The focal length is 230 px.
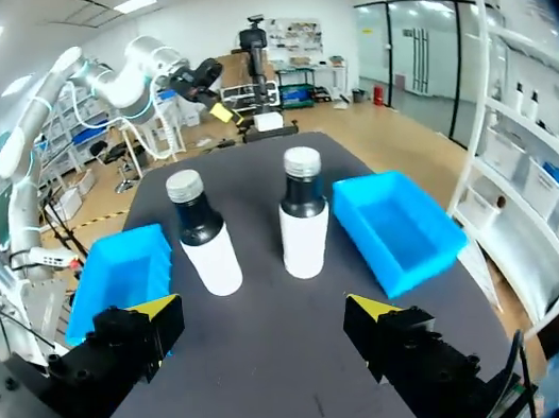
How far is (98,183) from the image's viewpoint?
239.2 cm

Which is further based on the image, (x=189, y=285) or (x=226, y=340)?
(x=189, y=285)

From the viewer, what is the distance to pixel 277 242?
411mm

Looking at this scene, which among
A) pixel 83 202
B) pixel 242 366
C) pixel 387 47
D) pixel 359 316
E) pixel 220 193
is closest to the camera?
pixel 359 316

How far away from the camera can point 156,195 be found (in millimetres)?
569

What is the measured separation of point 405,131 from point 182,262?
336.7 cm

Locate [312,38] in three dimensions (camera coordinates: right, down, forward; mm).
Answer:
(698, -3475, 3557)

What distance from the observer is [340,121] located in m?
3.091

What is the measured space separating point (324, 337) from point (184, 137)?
3.623 meters

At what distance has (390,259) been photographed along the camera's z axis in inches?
10.99

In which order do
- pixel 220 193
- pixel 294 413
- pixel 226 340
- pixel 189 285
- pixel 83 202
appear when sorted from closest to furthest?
pixel 294 413, pixel 226 340, pixel 189 285, pixel 220 193, pixel 83 202

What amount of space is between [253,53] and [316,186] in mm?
2468

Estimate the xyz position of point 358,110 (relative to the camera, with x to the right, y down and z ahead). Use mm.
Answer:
(1391, -1739, 3518)

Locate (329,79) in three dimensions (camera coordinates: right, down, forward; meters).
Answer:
(1.081, -2.782, 4.129)

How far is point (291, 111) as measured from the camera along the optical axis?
3596 mm

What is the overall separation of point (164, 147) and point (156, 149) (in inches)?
6.60

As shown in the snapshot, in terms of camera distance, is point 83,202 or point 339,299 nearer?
point 339,299

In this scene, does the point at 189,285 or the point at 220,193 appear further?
the point at 220,193

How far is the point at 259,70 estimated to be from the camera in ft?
7.140

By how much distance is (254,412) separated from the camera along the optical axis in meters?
0.188

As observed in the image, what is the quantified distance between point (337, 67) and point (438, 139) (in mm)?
2624

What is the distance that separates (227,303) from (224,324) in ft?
0.114

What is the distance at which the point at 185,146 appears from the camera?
9.455 feet
